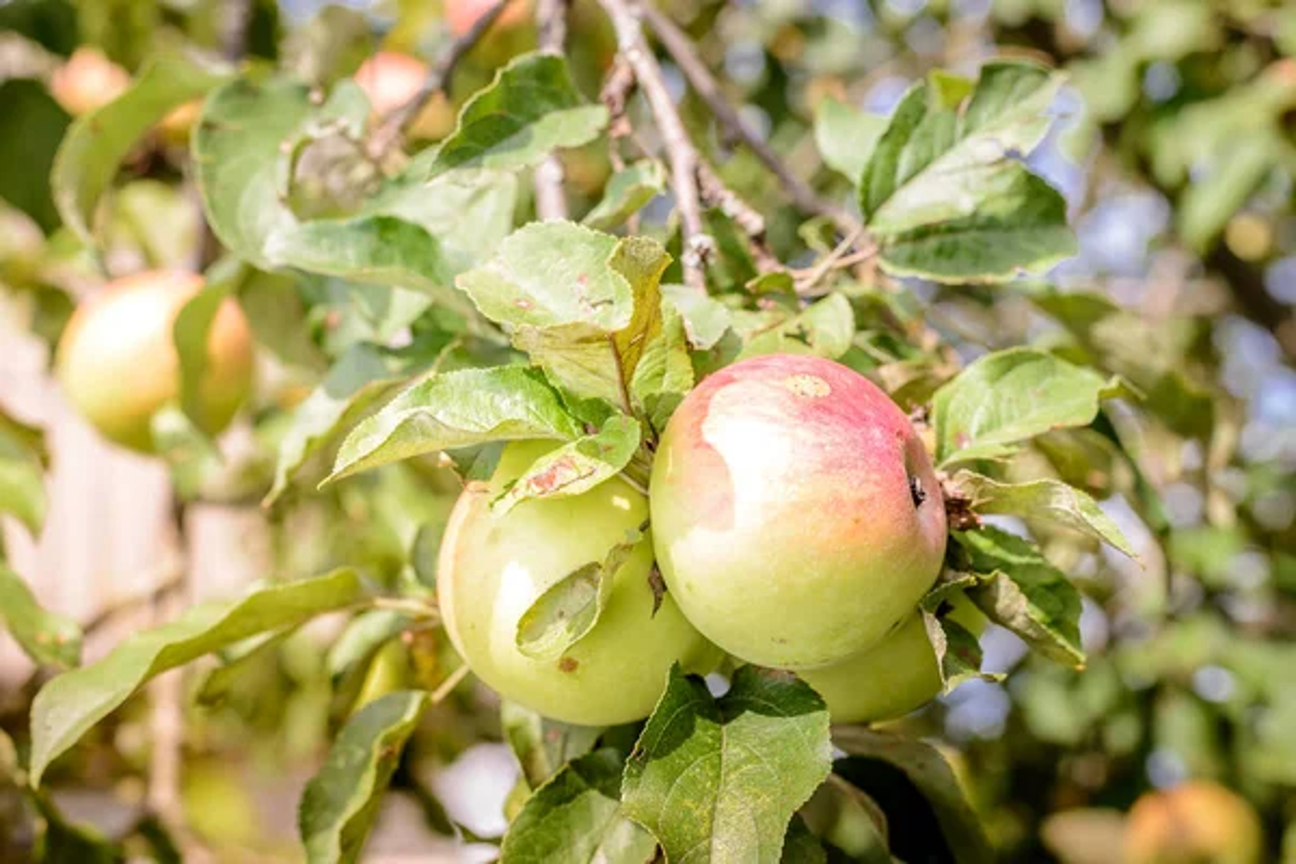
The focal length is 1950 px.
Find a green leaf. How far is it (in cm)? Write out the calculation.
Location: (173, 653)
Edges: (35, 726), (351, 571)
Size in pixels = √((351 − 35)² + (726 − 571)²) = 352 px
Real size ≈ 8.8 cm
Depth = focal length × real size ÷ size in pixels = 1950 × 8.8 ÷ 352 = 48.8 cm
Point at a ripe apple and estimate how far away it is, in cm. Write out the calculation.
Location: (795, 513)
Edges: (748, 361), (841, 659)
Size in pixels = √((841 − 748)² + (659 − 361)²) = 312 px
Real size ≈ 6.6 cm
Depth = focal length × real size ÷ size in pixels = 1950 × 6.6 ÷ 312 = 41.2 cm
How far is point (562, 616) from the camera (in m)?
0.417
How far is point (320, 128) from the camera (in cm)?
56.9
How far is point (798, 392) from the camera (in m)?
0.418
